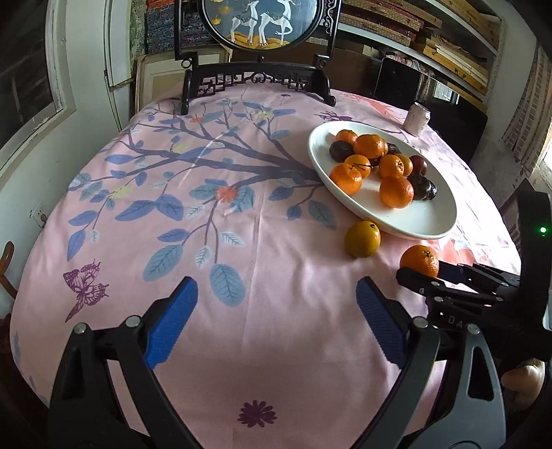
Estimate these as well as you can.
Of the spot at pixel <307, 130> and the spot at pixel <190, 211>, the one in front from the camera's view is the spot at pixel <190, 211>.
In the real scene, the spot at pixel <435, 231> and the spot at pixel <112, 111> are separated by 1579 millimetres, point to point.
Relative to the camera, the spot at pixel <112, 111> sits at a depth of 908 millimetres.
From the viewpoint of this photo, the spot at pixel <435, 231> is 221 millimetres away.
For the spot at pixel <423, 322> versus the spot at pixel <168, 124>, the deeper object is the spot at pixel <168, 124>.
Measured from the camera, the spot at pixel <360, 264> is 198 millimetres away.
